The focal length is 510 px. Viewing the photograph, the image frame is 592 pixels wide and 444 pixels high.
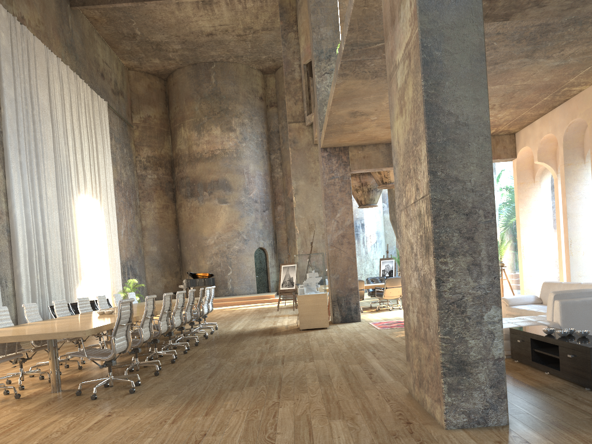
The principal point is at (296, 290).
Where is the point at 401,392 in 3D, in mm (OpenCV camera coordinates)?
(964, 933, 4642)

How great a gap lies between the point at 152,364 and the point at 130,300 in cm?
115

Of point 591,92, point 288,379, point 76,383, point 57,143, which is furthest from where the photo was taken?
point 57,143

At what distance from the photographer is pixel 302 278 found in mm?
52293

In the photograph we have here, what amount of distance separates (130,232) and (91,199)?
475cm

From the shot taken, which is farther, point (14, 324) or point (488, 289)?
point (14, 324)

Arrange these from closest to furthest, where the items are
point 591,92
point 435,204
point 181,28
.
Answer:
1. point 435,204
2. point 591,92
3. point 181,28

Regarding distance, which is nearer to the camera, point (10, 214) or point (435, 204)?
point (435, 204)

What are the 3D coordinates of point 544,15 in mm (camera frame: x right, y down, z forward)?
(2185, -2423, 4471)

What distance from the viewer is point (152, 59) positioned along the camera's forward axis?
2355 cm

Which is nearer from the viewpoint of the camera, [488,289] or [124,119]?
[488,289]

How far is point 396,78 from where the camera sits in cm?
418

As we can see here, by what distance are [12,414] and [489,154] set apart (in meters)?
4.85

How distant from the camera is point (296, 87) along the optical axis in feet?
59.0

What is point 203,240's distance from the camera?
2468cm

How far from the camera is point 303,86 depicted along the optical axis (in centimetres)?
1780

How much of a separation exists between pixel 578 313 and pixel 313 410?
3.55 meters

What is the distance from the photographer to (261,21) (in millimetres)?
20785

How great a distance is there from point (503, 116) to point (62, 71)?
14.0m

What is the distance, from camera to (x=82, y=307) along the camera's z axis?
9044 mm

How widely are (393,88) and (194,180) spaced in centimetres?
2151

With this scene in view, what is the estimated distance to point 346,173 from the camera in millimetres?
11099

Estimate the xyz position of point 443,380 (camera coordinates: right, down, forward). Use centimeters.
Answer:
(102, 62, 351)
